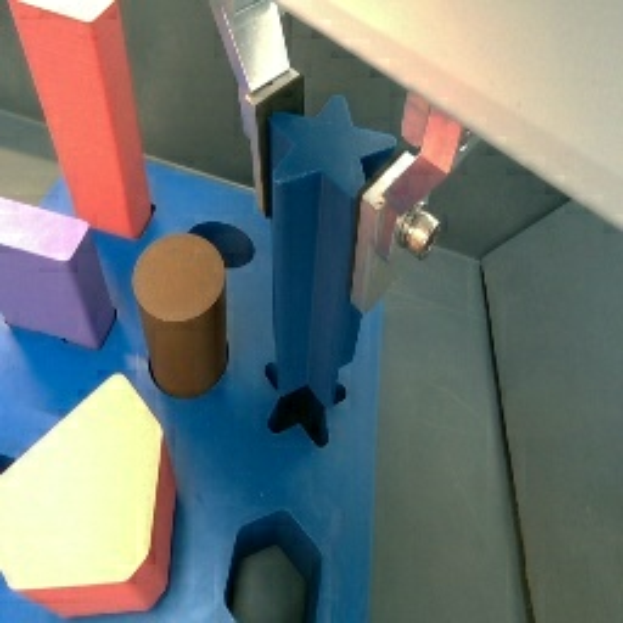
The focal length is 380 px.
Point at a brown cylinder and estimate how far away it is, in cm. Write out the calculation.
Position in the image: (178, 283)
Endpoints: (142, 315), (225, 315)
Apparent size = 225 − 142 = 83 px
Actual size ≈ 3.6 cm
Distance from the camera = focal length × actual size / apparent size = 380 × 3.6 / 83 = 16.5 cm
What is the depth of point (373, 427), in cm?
20.6
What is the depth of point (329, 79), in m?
0.308
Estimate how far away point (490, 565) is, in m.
0.229
